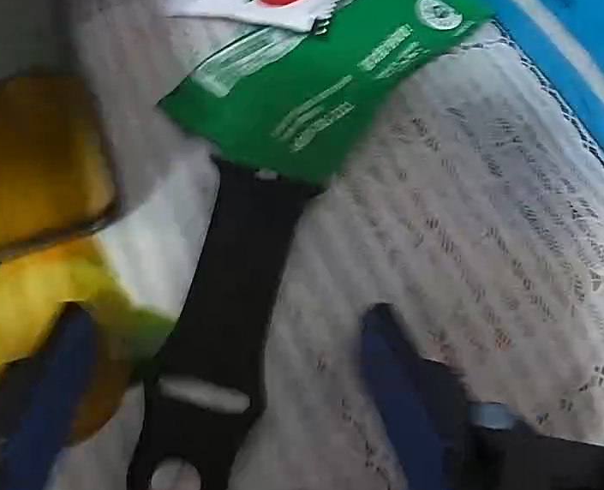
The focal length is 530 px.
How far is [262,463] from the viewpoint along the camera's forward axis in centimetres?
11.3

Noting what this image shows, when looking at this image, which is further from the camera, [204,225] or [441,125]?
[441,125]

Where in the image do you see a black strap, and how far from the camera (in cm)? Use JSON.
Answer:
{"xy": [210, 338], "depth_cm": 12.2}

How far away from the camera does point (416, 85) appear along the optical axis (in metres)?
0.170

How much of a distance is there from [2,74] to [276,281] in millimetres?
80

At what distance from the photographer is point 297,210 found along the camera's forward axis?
139 mm

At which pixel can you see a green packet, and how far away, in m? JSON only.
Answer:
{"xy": [321, 81], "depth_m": 0.158}

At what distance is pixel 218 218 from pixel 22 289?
55 millimetres

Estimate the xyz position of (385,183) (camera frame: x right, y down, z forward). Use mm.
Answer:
(24, -17, 150)

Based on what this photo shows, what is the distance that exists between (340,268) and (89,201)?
0.066 meters

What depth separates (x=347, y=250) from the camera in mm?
139

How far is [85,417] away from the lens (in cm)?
11.1

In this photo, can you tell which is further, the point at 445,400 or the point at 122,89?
the point at 122,89

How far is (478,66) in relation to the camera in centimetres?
17.9

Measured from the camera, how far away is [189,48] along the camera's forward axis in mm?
163

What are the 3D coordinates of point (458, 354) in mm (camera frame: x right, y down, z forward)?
(41, 29, 130)

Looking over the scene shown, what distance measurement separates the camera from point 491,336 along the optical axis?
0.134 m

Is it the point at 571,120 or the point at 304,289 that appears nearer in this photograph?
the point at 304,289

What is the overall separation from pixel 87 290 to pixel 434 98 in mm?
124
